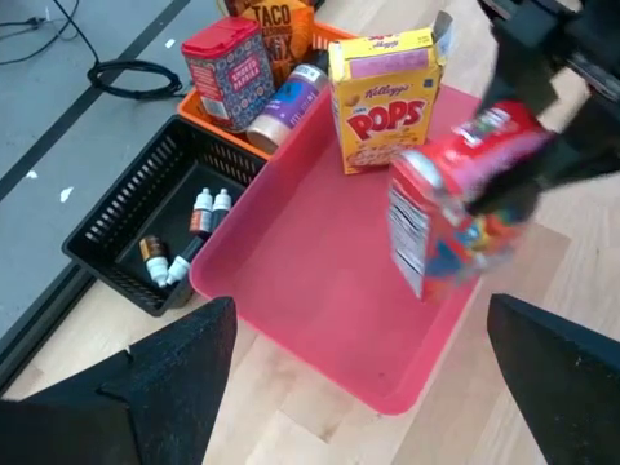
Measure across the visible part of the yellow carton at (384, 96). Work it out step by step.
Physical size ≈ 7.8 cm
Edge pixels: (333, 106), (438, 86)
Size in pixels = √((438 - 333)² + (106 - 86)²) = 107 px
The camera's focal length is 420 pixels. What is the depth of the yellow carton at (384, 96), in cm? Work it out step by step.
Depth = focal length · physical size / size in pixels = 420 · 7.8 / 107 = 30.6 cm
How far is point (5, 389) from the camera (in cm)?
35.3
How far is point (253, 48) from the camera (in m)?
0.368
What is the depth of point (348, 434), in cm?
31.9
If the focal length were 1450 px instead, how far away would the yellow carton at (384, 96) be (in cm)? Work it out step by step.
Depth = focal length · physical size / size in pixels = 1450 · 7.8 / 107 = 105.7 cm
